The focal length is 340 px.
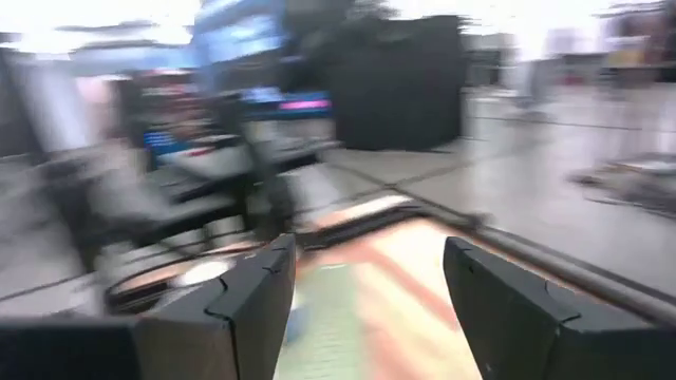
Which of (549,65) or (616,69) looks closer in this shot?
(616,69)

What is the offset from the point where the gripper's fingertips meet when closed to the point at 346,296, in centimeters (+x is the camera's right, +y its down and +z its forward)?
(0.4, 17.0, 50.5)

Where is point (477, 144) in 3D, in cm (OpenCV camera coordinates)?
(184.0, -62.4, 452.0)

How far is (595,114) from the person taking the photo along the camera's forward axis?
444.7 centimetres

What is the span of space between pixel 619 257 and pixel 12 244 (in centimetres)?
486.7

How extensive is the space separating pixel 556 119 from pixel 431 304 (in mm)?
5238

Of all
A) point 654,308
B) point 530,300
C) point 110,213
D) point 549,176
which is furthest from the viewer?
point 549,176

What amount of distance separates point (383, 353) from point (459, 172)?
3.432 m

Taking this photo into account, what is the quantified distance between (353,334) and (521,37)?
5.028 metres

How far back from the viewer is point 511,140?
14.711 feet

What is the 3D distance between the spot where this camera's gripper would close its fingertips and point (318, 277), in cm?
59.6

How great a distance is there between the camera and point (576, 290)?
552mm

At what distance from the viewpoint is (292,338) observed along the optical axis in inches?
20.87

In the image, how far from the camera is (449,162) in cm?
398.5

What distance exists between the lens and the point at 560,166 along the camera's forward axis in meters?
3.443

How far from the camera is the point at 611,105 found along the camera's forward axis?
4.314 meters

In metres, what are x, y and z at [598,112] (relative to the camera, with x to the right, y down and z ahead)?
(3.398, -1.032, 4.437)

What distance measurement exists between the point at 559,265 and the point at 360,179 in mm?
3191

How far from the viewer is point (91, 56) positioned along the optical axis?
3.729 meters

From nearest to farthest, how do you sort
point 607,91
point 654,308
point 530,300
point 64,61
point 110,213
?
point 530,300 < point 654,308 < point 110,213 < point 64,61 < point 607,91

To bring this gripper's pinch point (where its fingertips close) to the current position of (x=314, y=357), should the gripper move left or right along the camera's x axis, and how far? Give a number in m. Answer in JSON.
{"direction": "left", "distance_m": 0.046}

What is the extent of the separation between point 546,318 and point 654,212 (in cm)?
317.8

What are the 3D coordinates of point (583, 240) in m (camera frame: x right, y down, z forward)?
(1.552, 0.312, 2.152)

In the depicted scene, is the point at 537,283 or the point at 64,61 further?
the point at 64,61

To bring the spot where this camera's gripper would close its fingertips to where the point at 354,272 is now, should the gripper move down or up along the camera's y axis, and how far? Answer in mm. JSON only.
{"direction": "down", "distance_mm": 144}

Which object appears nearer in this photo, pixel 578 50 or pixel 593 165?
pixel 593 165

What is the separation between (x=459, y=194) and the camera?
10.133 ft
